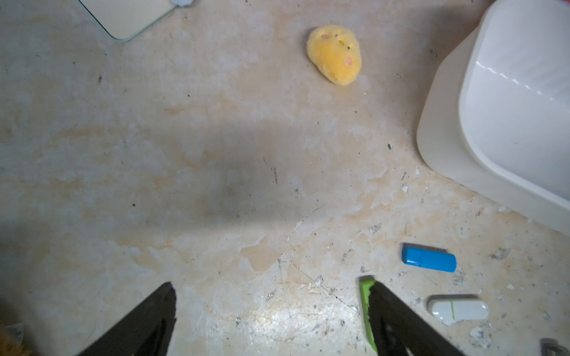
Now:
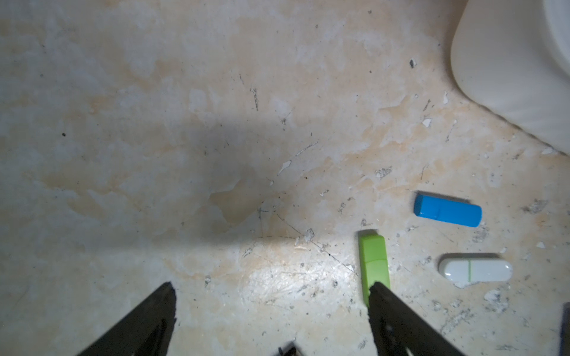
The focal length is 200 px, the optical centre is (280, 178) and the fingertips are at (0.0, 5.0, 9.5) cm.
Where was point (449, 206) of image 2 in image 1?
[429, 255]
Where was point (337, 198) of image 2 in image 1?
[340, 250]
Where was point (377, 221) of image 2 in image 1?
[373, 268]
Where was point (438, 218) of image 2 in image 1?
[422, 265]
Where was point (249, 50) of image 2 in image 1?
[270, 141]
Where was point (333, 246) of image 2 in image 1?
[339, 290]
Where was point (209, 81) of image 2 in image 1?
[241, 163]
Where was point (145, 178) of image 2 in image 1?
[192, 236]
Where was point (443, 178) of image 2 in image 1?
[422, 232]
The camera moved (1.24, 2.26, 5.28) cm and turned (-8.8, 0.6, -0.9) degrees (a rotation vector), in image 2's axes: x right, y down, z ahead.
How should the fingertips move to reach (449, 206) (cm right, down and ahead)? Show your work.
In image 1: (429, 255)
Lens distortion: small
Corrected for the turn = (429, 255) rotated by (8.8, -0.6, 0.9) degrees = (418, 223)
Shift in x = 418 − 449 = -31 px
Pixels from centre = 418 − 280 = 138 px
Depth = (focal length × move right − pixels from centre × move ahead) / shift = (200 × 1.24 − 138 × 5.28) / (-31) = (248 − 728.64) / (-31) = -480.64 / (-31) = 15.5 cm
Right of the camera = (x − centre x) × depth / focal length = (449 − 280) × 15.5 / 200 = 13.1 cm
Down from the camera = (y − centre y) × depth / focal length = (206 − 178) × 15.5 / 200 = 2.2 cm
From the fingertips = (right, down, depth) − fingertips = (13.1, 2.2, 15.5) − (0.0, 5.0, 9.5) = (13.1, -2.8, 6.0) cm
Between the fingers? no
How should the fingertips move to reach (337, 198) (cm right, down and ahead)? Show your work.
In image 1: (340, 250)
Lens distortion: small, but non-square pixels can throw off triangulation
Depth ≈ 16.1 cm
Right of the camera = (x − centre x) × depth / focal length = (337 − 280) × 16.1 / 200 = 4.6 cm
Down from the camera = (y − centre y) × depth / focal length = (198 − 178) × 16.1 / 200 = 1.6 cm
From the fingertips = (right, down, depth) − fingertips = (4.6, 1.6, 16.1) − (0.0, 5.0, 9.5) = (4.6, -3.4, 6.6) cm
Between the fingers? no
